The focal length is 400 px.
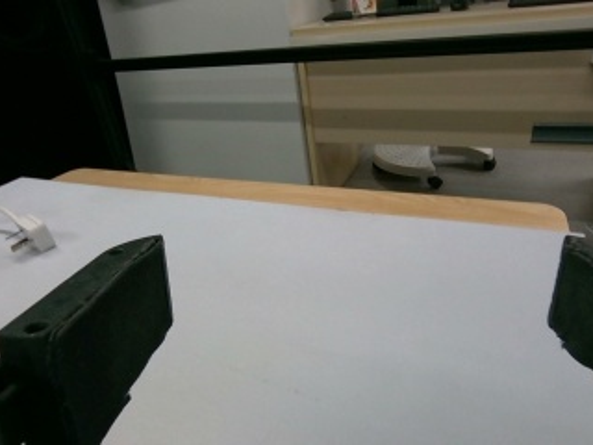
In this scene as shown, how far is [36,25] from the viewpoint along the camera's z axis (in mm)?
1269

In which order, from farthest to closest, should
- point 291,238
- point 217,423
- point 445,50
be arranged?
point 445,50 → point 291,238 → point 217,423

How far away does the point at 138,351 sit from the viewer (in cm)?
8.1

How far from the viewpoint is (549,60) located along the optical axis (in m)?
1.13

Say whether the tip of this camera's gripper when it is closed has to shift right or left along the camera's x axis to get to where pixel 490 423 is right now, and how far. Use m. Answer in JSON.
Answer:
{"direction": "right", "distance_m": 0.090}

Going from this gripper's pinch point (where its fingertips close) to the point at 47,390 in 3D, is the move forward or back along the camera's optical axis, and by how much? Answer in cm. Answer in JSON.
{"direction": "back", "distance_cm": 5.1}

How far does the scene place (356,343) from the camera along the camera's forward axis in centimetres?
27.6

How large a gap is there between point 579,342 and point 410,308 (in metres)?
0.23

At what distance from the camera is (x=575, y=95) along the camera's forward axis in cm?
113.7

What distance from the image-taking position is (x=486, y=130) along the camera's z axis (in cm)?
130.4

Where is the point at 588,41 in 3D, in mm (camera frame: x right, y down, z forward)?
(606, -376, 792)

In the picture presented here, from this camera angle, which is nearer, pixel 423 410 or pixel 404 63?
pixel 423 410

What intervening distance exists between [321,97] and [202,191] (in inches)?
39.63

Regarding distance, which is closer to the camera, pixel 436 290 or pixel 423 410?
pixel 423 410

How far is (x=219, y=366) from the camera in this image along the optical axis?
277 mm

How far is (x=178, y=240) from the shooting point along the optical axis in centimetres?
44.2

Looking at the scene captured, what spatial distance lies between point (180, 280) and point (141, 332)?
0.992ft

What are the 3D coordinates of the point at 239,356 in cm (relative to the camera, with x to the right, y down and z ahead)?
(-3.9, 9.3, 28.2)

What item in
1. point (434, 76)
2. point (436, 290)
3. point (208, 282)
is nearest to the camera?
point (436, 290)

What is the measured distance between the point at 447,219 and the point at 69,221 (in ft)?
1.51

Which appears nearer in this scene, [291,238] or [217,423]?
[217,423]

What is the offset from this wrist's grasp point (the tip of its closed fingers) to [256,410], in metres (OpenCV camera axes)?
(-0.040, 0.106, 0.131)

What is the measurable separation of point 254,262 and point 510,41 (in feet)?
2.82

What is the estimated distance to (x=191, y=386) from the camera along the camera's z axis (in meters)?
0.27

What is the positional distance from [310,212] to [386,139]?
1.10 meters

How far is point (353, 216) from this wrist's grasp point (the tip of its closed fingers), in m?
0.33

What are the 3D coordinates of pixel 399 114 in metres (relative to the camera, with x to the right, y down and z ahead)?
(0.365, -0.384, 1.404)
